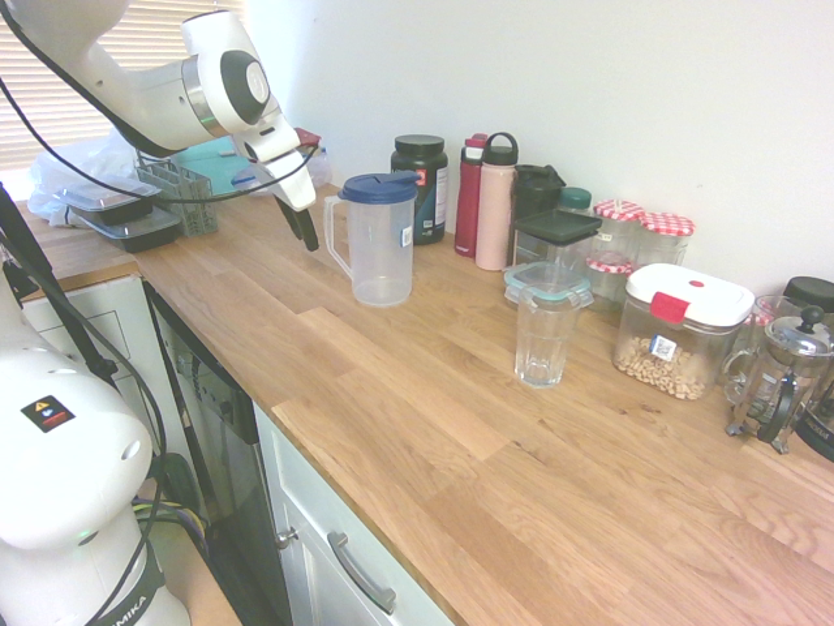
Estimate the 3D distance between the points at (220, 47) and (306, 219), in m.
0.265
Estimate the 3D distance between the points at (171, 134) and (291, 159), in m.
0.150
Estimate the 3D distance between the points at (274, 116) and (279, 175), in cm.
8.9
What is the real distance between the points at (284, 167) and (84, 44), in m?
0.272
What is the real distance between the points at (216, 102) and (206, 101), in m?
0.012
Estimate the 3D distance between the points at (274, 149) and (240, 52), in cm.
11.9
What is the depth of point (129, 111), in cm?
58.4
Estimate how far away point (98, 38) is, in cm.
44.9
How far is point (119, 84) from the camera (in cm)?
56.0
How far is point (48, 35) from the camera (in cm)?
43.8
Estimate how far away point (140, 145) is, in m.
0.621
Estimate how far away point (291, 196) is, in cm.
71.1
